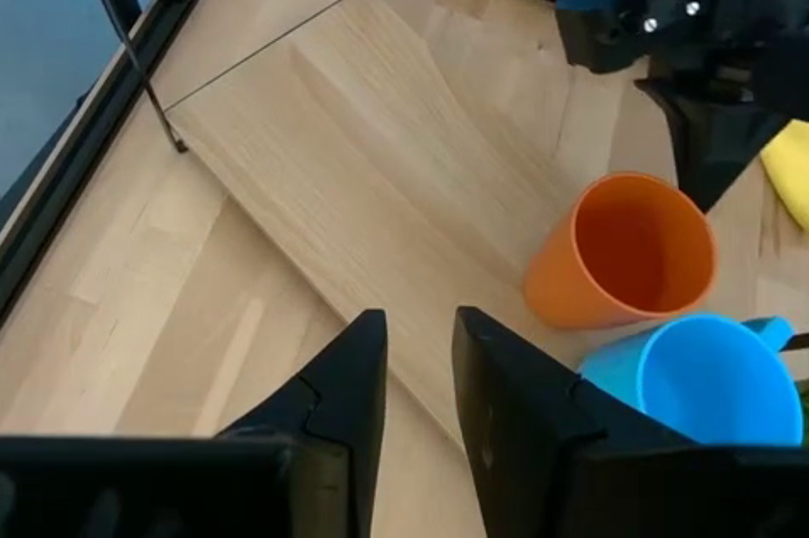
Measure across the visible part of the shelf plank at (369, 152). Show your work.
Physical span ~ 28.7 cm
Edges: (273, 44), (531, 333)
Span in the image = sqrt((531 - 273)**2 + (333 - 44)**2) = 387 px
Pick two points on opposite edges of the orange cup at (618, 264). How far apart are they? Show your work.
Physical span ~ 8.1 cm
Edges: (604, 176), (628, 323)
Span in the image = sqrt((628 - 604)**2 + (323 - 176)**2) = 149 px
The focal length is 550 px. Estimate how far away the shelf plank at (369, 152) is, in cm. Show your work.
Distance from the camera = focal length * physical span / span in the image = 550 * 28.7 / 387 = 40.8 cm
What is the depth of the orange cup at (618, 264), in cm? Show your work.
Distance from the camera = focal length * physical span / span in the image = 550 * 8.1 / 149 = 29.9 cm
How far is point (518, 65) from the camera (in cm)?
49.4
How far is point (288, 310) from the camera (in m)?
0.397
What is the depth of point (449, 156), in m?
0.407
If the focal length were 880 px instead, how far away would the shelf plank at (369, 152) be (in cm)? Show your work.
Distance from the camera = focal length * physical span / span in the image = 880 * 28.7 / 387 = 65.3 cm
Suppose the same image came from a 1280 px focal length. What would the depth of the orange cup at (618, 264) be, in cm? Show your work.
Distance from the camera = focal length * physical span / span in the image = 1280 * 8.1 / 149 = 69.6 cm
